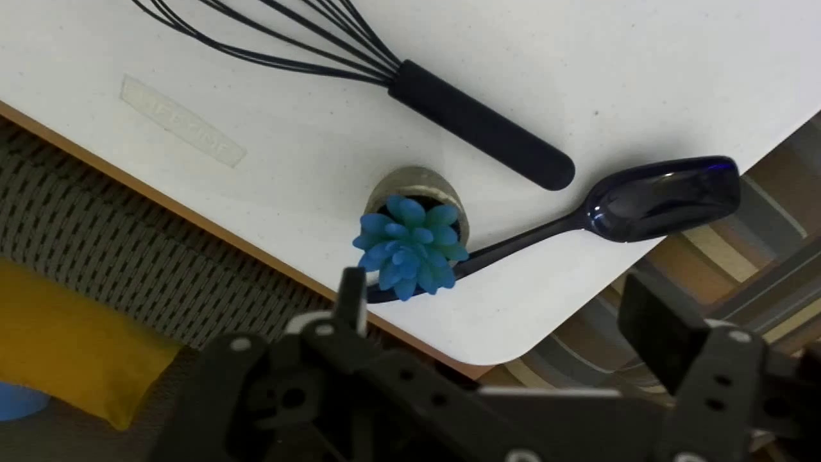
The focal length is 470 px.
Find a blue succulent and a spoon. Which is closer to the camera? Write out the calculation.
Blue succulent: pixel (408, 239), depth ≈ 25.3 cm
Spoon: pixel (657, 199), depth ≈ 28.9 cm
Depths: 25.3 < 28.9
Closer: blue succulent
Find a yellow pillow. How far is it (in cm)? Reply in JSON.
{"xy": [81, 353], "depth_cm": 51.4}
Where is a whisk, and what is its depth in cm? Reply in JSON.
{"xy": [420, 90], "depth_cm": 25.7}
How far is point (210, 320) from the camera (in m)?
0.443
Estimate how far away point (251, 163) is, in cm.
30.1
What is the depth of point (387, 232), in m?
0.252
